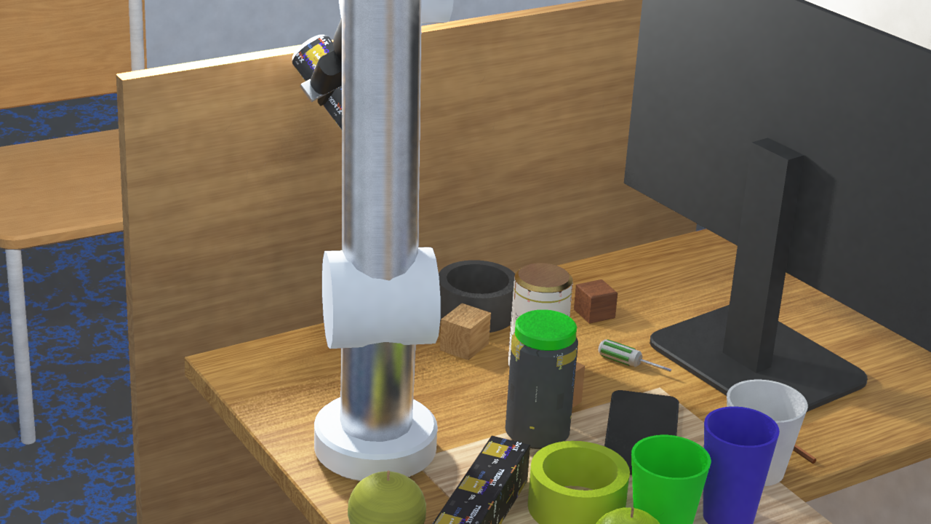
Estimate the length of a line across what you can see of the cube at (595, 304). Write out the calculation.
True size ~ 5.0 cm
Edge pixels: (591, 281), (599, 321)
Apparent size = sqrt((599 - 591)**2 + (321 - 281)**2) = 41 px
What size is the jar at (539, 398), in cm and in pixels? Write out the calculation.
True size ~ 14.9 cm
Edge pixels: (536, 448), (547, 310)
Apparent size = sqrt((547 - 536)**2 + (448 - 310)**2) = 138 px
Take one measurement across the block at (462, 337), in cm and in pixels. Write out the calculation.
True size ~ 6.1 cm
Edge pixels: (456, 356), (473, 307)
Apparent size = sqrt((473 - 456)**2 + (356 - 307)**2) = 52 px
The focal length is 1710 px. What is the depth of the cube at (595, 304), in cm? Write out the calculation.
Distance = focal length * true size / apparent size = 1710 * 5.0 / 41 = 208.5 cm
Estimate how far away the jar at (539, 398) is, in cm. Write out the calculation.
Distance = focal length * true size / apparent size = 1710 * 14.9 / 138 = 184.6 cm
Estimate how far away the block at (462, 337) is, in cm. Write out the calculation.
Distance = focal length * true size / apparent size = 1710 * 6.1 / 52 = 200.6 cm
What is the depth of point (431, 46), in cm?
213.0
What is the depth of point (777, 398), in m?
1.810
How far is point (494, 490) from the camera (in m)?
1.679
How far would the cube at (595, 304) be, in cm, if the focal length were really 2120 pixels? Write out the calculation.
Distance = focal length * true size / apparent size = 2120 * 5.0 / 41 = 258.5 cm
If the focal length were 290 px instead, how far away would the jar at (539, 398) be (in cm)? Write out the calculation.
Distance = focal length * true size / apparent size = 290 * 14.9 / 138 = 31.3 cm
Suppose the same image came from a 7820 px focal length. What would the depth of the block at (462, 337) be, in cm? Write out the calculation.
Distance = focal length * true size / apparent size = 7820 * 6.1 / 52 = 917.3 cm
